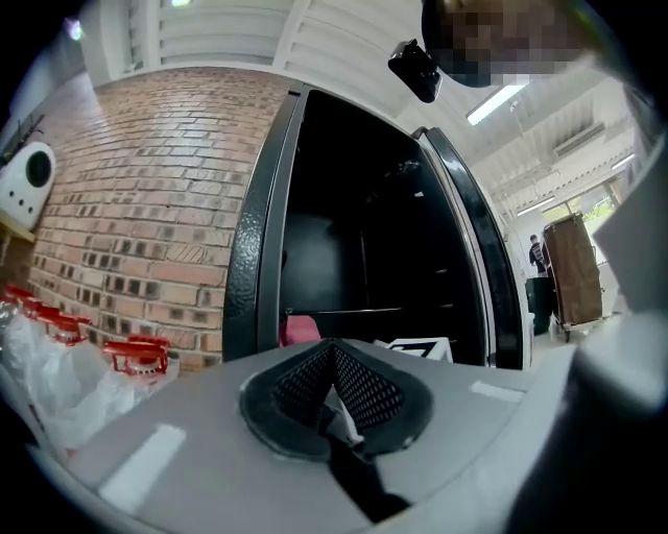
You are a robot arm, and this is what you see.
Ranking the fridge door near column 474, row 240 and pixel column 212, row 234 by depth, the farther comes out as pixel column 212, row 234.
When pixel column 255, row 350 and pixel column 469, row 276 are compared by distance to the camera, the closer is pixel column 255, row 350.
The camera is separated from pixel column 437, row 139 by thirty centimetres.
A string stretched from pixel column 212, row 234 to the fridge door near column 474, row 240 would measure sixty-six centimetres.
